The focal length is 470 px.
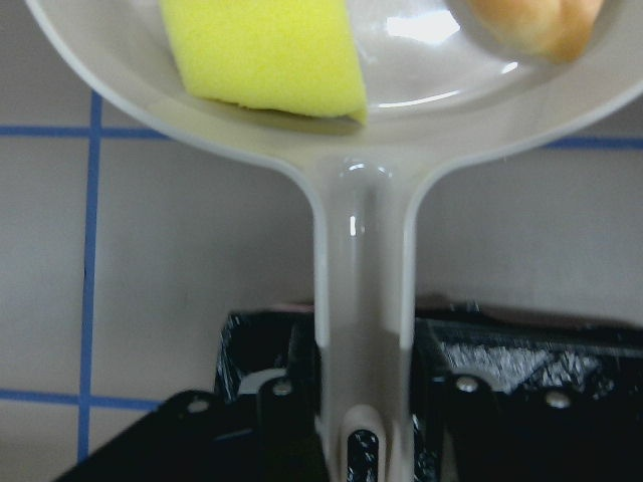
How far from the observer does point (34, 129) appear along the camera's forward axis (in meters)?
0.40

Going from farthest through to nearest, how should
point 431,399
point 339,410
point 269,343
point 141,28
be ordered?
point 269,343, point 141,28, point 339,410, point 431,399

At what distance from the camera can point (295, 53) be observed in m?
0.19

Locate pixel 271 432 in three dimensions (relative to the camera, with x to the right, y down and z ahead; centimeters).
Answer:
(-1.1, 3.6, 8.8)

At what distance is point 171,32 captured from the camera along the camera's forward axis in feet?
0.61

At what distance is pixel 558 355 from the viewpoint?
301 millimetres

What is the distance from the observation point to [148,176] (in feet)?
1.29

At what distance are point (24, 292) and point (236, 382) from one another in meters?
0.23

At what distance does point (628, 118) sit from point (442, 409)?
356mm

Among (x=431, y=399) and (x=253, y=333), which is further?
(x=253, y=333)

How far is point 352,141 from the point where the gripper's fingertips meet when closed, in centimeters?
7.8

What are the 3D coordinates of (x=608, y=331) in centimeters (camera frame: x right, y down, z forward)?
(19.7, 6.5, 33.2)

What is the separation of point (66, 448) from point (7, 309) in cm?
12.8

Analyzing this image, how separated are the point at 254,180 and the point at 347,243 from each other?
0.25 m

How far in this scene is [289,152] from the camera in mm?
160

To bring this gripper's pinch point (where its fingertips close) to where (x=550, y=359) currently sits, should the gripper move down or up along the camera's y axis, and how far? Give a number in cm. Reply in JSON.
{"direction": "down", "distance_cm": 3.8}

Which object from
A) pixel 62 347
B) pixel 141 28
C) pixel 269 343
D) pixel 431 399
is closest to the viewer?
pixel 431 399

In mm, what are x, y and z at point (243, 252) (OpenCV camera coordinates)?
(-71, 11, 387)

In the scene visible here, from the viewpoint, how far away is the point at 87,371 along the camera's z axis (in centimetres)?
39.4

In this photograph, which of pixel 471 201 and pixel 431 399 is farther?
pixel 471 201

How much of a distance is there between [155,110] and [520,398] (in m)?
0.14

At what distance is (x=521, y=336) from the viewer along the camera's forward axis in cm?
30.4

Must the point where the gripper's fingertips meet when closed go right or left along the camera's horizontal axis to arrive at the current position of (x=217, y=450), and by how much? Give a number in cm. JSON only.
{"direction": "left", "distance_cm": 3.5}

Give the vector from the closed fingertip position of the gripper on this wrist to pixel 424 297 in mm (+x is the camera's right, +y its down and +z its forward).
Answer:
(64, 8, 218)

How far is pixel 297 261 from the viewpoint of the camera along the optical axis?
0.38 metres

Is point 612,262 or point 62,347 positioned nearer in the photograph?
point 612,262

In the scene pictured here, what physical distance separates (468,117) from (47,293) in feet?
1.23
